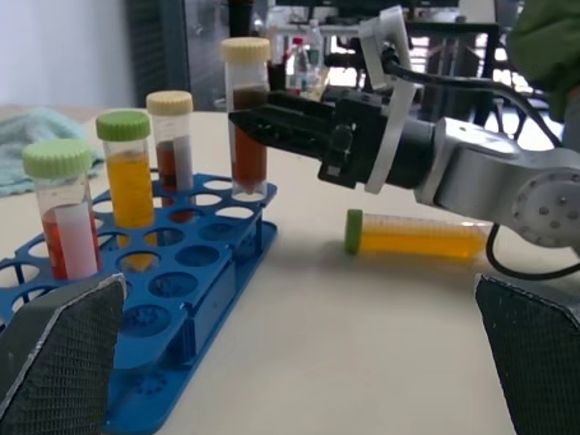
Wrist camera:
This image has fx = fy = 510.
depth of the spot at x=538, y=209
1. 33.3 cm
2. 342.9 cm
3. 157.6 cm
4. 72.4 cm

1

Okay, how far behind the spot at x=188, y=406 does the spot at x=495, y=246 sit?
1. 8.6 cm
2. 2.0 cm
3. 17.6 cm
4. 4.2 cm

3

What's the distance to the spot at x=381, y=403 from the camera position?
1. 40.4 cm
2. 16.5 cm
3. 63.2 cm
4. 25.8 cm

4

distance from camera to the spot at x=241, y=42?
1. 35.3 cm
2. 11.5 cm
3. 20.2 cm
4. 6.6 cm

1

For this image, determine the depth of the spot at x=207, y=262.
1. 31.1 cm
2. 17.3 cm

1

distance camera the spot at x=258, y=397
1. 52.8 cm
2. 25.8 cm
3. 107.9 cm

2

